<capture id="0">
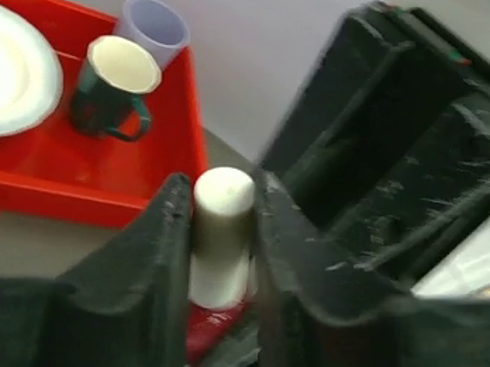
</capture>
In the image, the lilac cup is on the left.
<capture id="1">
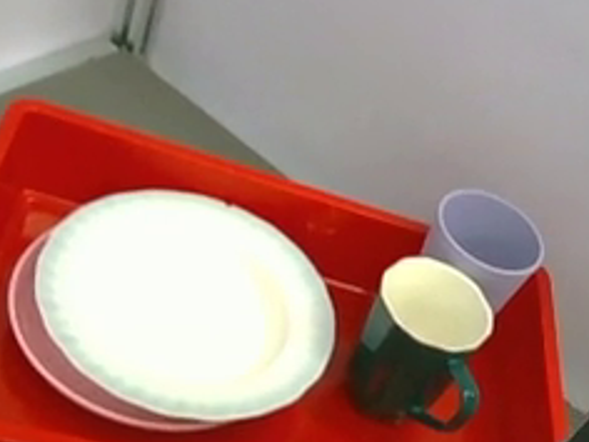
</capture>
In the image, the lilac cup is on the right.
